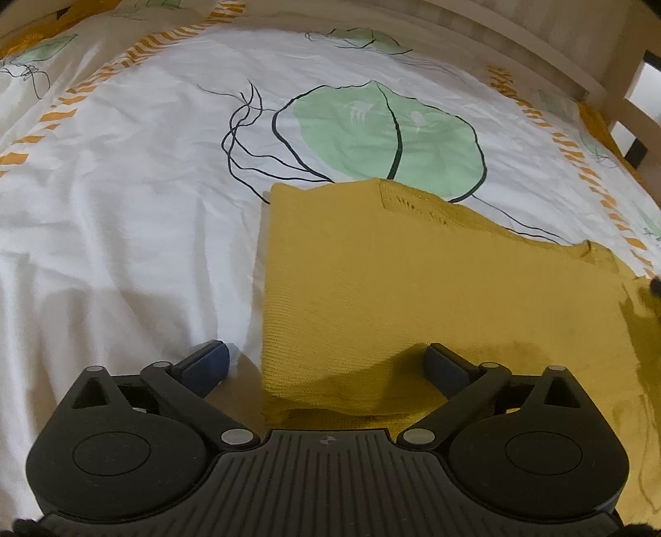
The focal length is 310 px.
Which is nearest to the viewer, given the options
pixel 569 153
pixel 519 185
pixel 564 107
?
pixel 519 185

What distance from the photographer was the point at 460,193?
0.760 ft

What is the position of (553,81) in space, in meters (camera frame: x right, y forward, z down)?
(0.821, 0.711, -0.707)

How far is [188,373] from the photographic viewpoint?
93 mm

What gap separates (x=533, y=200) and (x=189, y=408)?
1.045 feet

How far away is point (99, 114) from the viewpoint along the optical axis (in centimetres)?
21.8

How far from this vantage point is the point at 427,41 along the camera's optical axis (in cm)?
64.2

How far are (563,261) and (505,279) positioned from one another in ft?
0.267

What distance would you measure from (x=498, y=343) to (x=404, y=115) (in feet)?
0.933

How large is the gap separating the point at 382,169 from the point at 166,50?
1.441ft

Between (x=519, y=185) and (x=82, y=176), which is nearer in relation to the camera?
(x=82, y=176)

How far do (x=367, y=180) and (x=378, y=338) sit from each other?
0.125 meters

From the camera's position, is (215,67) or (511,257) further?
(215,67)

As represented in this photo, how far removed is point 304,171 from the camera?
21.9cm

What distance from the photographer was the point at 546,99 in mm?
645

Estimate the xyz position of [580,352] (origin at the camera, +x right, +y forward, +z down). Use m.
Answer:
(0.165, 0.145, 0.050)

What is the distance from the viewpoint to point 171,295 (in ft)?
0.429

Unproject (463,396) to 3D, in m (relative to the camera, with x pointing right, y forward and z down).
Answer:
(0.038, 0.076, 0.034)

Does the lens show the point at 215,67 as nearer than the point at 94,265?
No

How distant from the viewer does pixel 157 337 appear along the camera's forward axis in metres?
0.117

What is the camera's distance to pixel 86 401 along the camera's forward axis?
0.065 metres

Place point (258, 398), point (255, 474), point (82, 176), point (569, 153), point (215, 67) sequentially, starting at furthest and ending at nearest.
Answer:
1. point (569, 153)
2. point (215, 67)
3. point (82, 176)
4. point (258, 398)
5. point (255, 474)

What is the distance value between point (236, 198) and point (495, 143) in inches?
12.51
